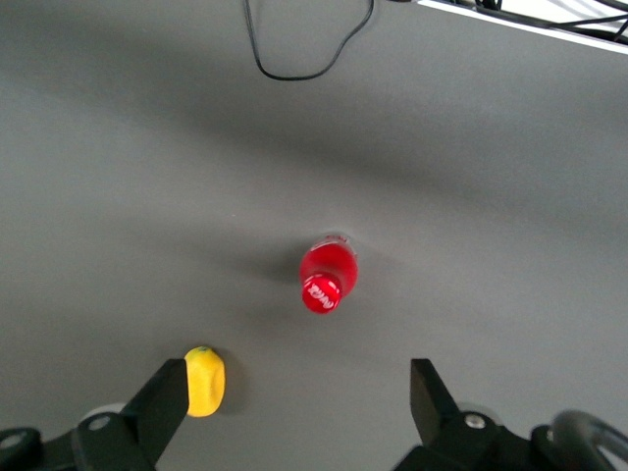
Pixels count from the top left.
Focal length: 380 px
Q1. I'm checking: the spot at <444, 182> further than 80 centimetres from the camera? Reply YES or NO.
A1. NO

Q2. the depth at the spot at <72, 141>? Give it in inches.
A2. 17.6 inches

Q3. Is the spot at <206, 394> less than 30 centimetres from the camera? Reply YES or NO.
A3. NO

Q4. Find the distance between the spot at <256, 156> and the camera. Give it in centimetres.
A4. 43.2 centimetres

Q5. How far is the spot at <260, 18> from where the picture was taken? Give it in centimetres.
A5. 41.6 centimetres

